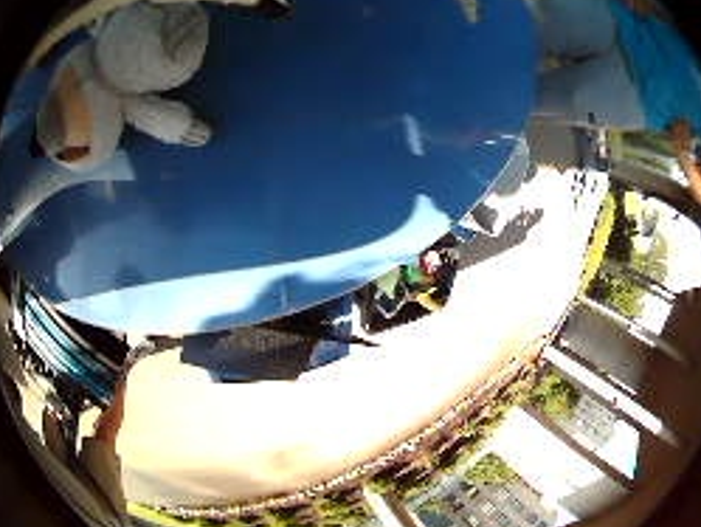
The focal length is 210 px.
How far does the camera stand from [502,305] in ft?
9.263

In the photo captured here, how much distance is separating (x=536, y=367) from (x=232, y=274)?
8.074 m

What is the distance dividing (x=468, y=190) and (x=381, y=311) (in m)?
0.704

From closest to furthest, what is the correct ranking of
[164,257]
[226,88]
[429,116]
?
[226,88] < [164,257] < [429,116]

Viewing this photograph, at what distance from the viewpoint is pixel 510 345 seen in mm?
3747

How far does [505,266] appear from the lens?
2.336 meters

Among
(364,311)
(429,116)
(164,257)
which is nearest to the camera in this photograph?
(164,257)

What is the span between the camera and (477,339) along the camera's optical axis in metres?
2.844

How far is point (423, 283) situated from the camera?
1.032 m

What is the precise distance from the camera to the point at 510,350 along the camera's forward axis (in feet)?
12.788

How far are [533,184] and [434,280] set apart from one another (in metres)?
1.887

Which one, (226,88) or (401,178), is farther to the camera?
(401,178)

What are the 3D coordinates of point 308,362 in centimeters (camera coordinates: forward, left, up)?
(63.8, 13.4, -31.1)

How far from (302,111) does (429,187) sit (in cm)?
15.4

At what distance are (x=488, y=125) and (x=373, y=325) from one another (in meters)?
0.850

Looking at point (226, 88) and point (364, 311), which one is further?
point (364, 311)

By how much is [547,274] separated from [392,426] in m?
4.227

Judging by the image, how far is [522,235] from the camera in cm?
218.3

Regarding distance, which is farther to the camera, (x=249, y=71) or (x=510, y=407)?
(x=510, y=407)

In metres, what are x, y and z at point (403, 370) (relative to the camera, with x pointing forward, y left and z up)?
(2.243, -0.594, -1.219)

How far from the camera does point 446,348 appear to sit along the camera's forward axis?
249.8cm

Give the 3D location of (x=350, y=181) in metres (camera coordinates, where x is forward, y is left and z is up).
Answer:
(0.180, 0.000, 0.072)

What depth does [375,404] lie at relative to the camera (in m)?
2.288
